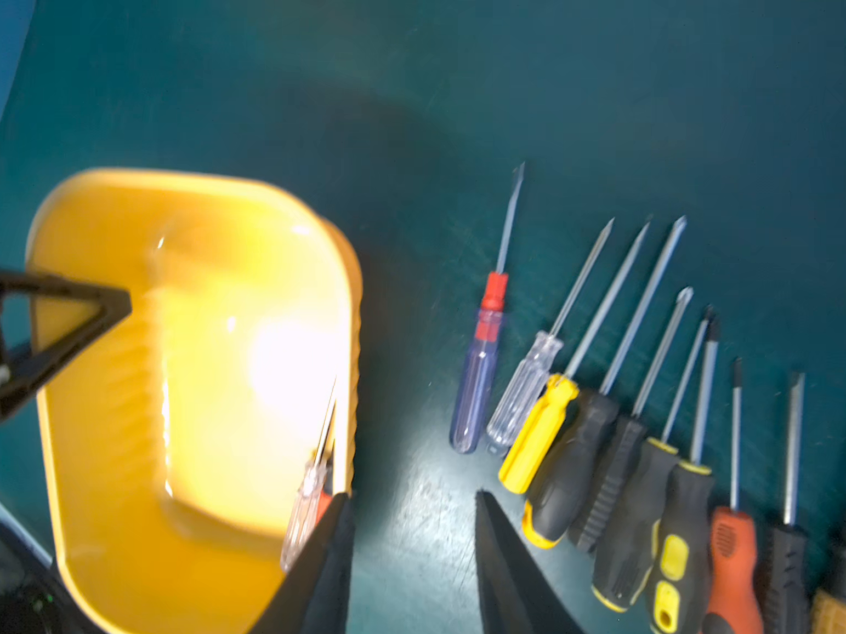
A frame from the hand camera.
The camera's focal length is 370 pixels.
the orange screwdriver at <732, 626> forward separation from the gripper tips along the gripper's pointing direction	3.8 centimeters
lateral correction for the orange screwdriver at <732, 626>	Right
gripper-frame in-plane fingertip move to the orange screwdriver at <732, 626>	Right by 16.1 centimeters and down by 12.0 centimeters
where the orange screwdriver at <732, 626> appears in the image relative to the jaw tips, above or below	Below
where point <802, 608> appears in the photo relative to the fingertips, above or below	Below
